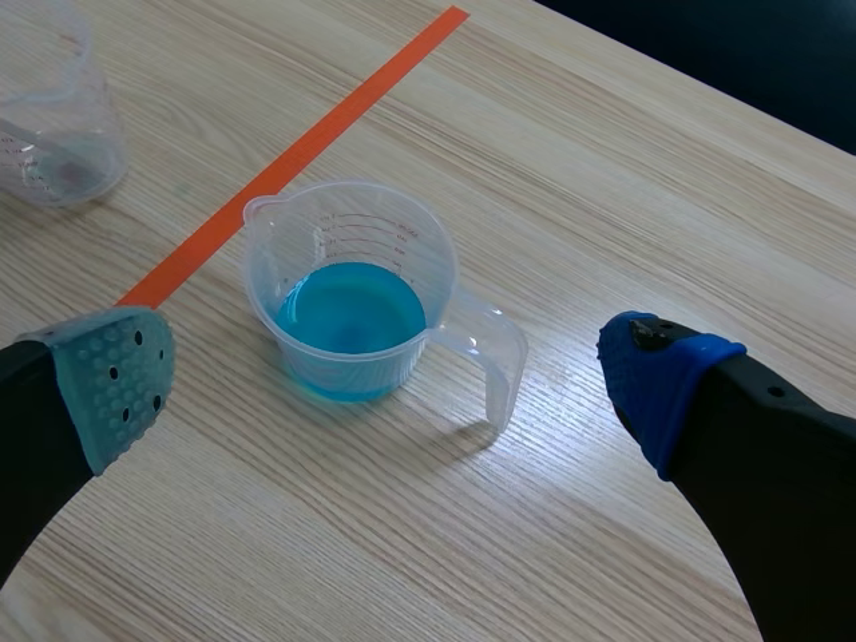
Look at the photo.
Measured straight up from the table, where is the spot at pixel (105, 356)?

about 19.5 centimetres

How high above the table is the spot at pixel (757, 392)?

about 22.3 centimetres

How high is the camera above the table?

about 28.6 centimetres

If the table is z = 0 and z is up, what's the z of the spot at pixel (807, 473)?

about 22.7 centimetres

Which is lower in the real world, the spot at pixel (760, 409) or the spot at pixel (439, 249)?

the spot at pixel (439, 249)

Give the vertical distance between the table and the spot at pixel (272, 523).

about 0.0 centimetres

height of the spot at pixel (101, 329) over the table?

about 19.8 centimetres

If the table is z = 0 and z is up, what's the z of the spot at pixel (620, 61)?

about 0.0 centimetres

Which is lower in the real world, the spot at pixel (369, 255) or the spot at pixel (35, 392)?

the spot at pixel (369, 255)

